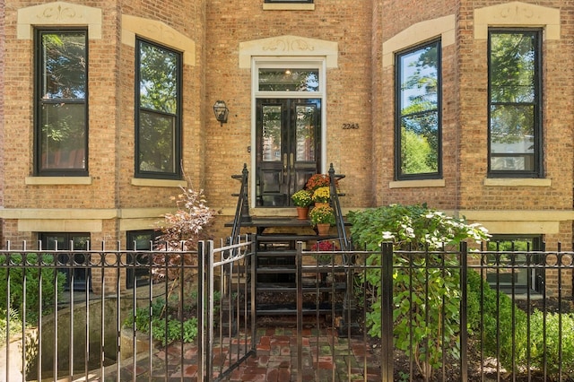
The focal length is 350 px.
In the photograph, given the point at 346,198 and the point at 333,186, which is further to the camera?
the point at 346,198

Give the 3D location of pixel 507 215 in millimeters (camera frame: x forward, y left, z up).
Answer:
(5812, -3654, -409)

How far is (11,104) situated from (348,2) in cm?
678

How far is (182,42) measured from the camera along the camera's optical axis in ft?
22.8

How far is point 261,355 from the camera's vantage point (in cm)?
438

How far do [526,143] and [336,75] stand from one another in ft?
12.5

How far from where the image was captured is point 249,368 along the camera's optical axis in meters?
4.07

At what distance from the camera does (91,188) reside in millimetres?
5953

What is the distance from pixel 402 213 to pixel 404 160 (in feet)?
10.4

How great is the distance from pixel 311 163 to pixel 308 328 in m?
3.75

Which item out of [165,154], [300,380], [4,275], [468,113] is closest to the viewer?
[300,380]

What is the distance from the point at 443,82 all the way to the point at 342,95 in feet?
6.88

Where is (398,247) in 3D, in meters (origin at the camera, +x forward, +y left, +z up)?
(3.94, -1.26, -0.63)

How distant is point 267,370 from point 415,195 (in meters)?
4.18

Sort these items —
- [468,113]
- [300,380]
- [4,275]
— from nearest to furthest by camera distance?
[300,380] → [4,275] → [468,113]

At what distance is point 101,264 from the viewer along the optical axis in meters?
3.43

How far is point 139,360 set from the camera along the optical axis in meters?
4.35

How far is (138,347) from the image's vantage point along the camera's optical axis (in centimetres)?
486

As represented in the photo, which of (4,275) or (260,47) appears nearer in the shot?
(4,275)

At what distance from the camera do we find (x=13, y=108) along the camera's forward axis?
5.96 m

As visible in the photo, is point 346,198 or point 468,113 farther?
point 346,198

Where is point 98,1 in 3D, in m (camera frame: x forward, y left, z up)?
(6.00, 3.23, 3.25)

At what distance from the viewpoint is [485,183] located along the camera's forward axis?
5.85 meters
